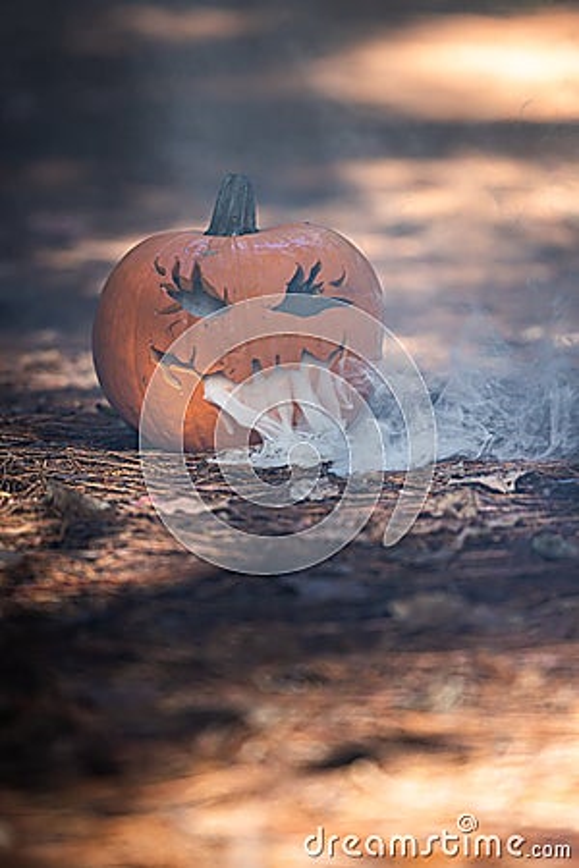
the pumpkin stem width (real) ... 0.1 feet
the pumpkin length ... 0.8 feet
